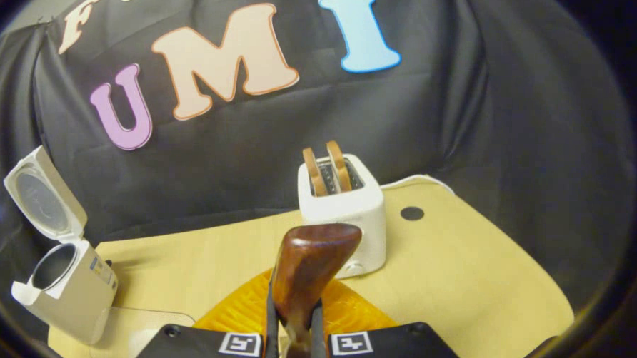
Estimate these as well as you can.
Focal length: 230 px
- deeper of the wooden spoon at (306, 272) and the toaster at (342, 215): the toaster
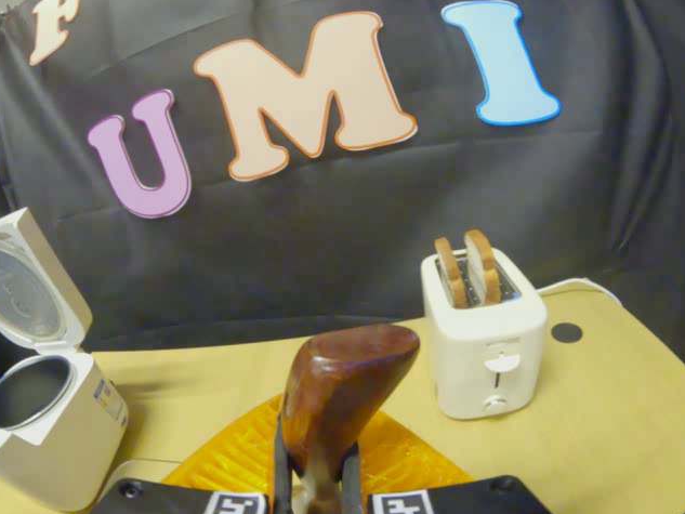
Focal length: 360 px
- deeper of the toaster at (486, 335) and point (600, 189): point (600, 189)
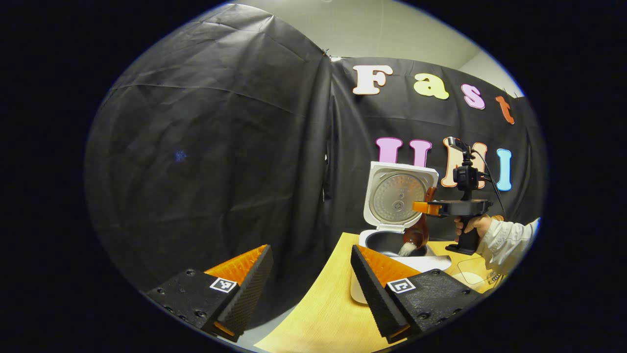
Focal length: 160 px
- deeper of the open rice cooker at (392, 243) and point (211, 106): the open rice cooker at (392, 243)
